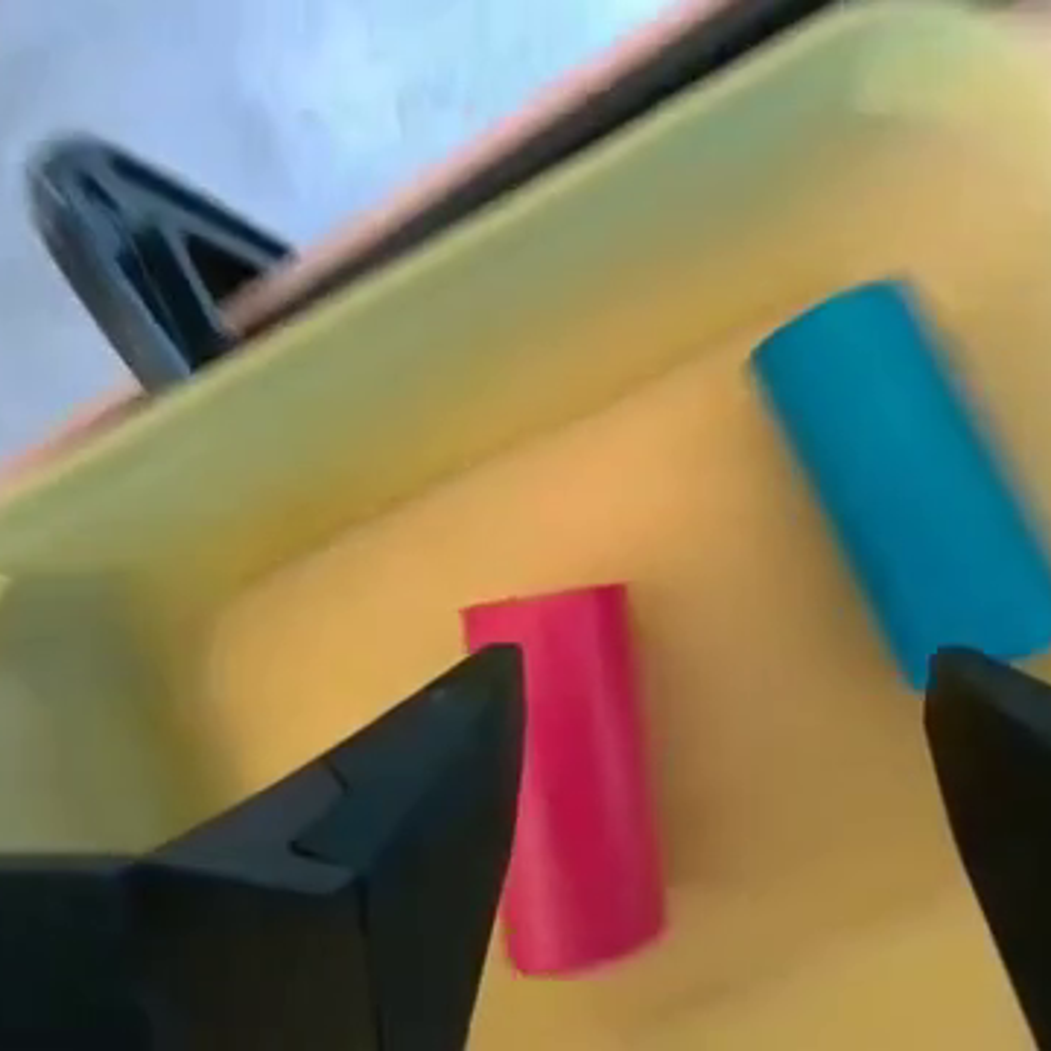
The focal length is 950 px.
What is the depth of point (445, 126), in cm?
110.1
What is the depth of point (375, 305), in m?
0.13
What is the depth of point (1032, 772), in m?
0.08
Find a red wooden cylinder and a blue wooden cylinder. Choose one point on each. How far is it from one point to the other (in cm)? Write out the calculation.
Red wooden cylinder: pixel (570, 772), depth ≈ 15.1 cm
Blue wooden cylinder: pixel (912, 483), depth ≈ 14.1 cm
Difference in the image plane ≈ 6.9 cm
Depth difference = 15.1 - 14.1 = 1.0 cm
Straight-line distance = sqrt(difference in the image plane^2 + depth difference^2) = sqrt(6.9^2 + 1.0^2) = 7.0 cm
